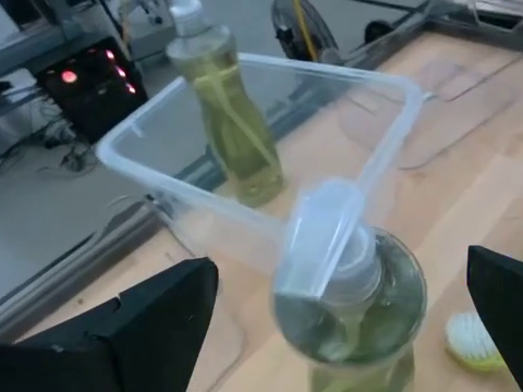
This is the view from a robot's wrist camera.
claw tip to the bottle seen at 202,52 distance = 26.8 centimetres
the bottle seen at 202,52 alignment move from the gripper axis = left: 10.2 centimetres, up: 7.1 centimetres
